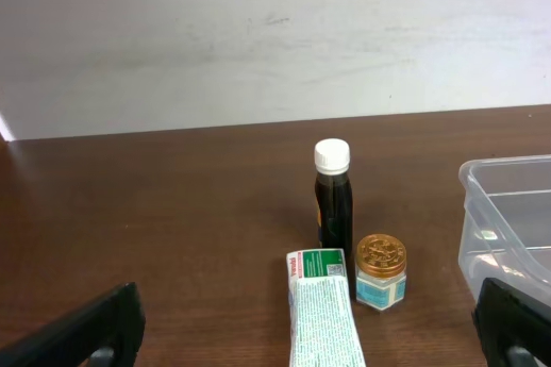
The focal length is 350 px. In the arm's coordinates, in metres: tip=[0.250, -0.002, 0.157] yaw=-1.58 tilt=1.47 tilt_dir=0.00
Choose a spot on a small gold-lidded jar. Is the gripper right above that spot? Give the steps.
Small gold-lidded jar: at (381, 250)
Spot straight below the gripper: below the image
Offset right in the image ≈ 0.047 m
Offset up in the image ≈ 0.136 m
Image right, in the arm's axes = (cos(yaw), sin(yaw)) = (cos(-1.58), sin(-1.58)) = (-0.009, -1.000)
Image up, in the arm's axes = (-sin(yaw), cos(yaw)) = (1.000, -0.009)
Move = offset right × image right + offset up × image up = 0.047 × (-0.009, -1.000) + 0.136 × (1.000, -0.009) = (0.136, -0.048) m
Target = tip + move = (0.250, -0.002) + (0.136, -0.048) = (0.386, -0.050) m
Length of the move = √(0.136² + (-0.048)²) = 0.144 m
Lined up (within 0.02 m)? 0.144 ≥ 0.02, so no
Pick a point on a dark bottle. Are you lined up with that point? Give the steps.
Dark bottle: at (334, 202)
Spot straight below the gripper: below the image
Offset right in the image ≈ 0.012 m
Offset up in the image ≈ 0.182 m
Image right, in the arm's axes = (cos(yaw), sin(yaw)) = (cos(-1.58), sin(-1.58)) = (-0.009, -1.000)
Image up, in the arm's axes = (-sin(yaw), cos(yaw)) = (1.000, -0.009)
Move = offset right × image right + offset up × image up = 0.012 × (-0.009, -1.000) + 0.182 × (1.000, -0.009) = (0.182, -0.014) m
Target = tip + move = (0.250, -0.002) + (0.182, -0.014) = (0.432, -0.016) m
Length of the move = √(0.182² + (-0.014)²) = 0.183 m
Lined up (within 0.02 m)? 0.183 ≥ 0.02, so no
